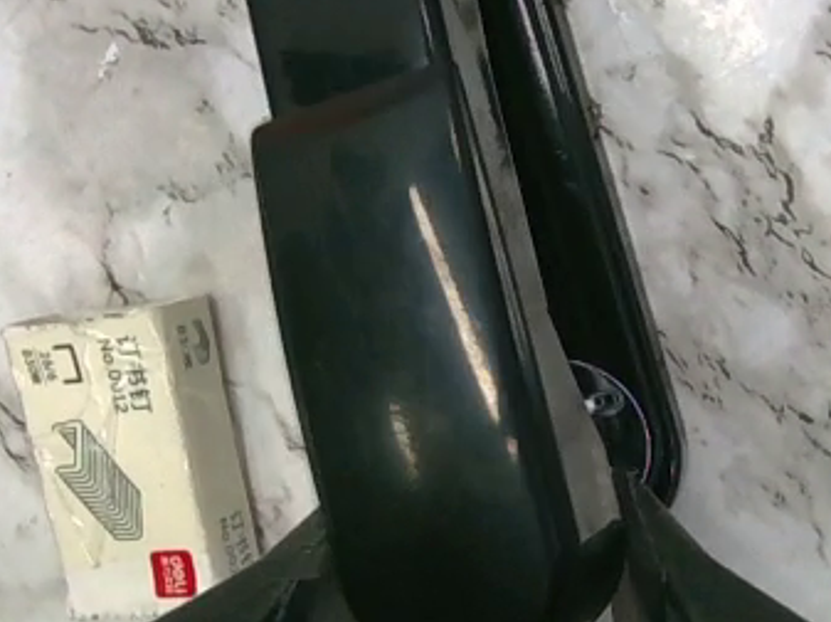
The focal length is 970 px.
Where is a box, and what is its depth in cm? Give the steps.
Location: (124, 396)
Opposite edges: (43, 477), (236, 438)
Size in the image = √((236 - 43)² + (477 - 438)²) = 197 px
Physical size ≈ 3.4 cm
Depth = focal length × physical size / size in the image = 970 × 3.4 / 197 = 16.7 cm
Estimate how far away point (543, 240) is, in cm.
14.6
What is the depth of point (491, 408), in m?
0.100
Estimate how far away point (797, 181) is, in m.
0.148
